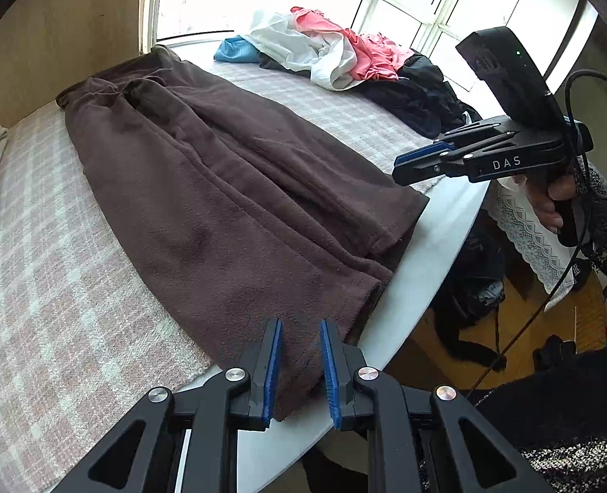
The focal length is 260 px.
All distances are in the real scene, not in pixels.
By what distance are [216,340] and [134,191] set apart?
0.457 feet

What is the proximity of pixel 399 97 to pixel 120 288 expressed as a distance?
19.60 inches

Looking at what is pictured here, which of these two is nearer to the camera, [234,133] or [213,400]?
[213,400]

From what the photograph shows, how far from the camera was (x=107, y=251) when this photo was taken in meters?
0.166

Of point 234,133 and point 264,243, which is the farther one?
point 234,133

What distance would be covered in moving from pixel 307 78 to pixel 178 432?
54.3 cm

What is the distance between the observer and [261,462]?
114 mm

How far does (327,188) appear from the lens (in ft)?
0.683

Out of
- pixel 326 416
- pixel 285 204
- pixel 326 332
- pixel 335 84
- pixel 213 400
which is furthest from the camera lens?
pixel 335 84

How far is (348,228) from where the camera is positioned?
0.201 m

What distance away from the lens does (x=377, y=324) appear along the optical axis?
18.0 cm

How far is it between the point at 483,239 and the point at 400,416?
0.789m

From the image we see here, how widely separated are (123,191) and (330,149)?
0.201 metres

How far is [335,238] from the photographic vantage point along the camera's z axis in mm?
198

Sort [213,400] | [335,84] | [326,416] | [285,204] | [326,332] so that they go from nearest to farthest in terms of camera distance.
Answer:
[213,400] < [326,332] < [326,416] < [285,204] < [335,84]

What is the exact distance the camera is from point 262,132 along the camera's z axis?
0.789ft

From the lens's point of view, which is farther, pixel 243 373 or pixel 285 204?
pixel 285 204

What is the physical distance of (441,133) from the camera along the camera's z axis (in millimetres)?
416

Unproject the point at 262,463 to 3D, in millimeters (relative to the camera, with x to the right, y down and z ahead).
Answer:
(-26, 133, 114)

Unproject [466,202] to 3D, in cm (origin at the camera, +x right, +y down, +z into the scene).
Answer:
(22.8, -6.4, 30.3)

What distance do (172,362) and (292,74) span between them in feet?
1.687

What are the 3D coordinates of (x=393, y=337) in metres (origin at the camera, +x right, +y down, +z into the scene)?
(0.068, 0.068, 0.176)

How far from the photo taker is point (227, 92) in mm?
287
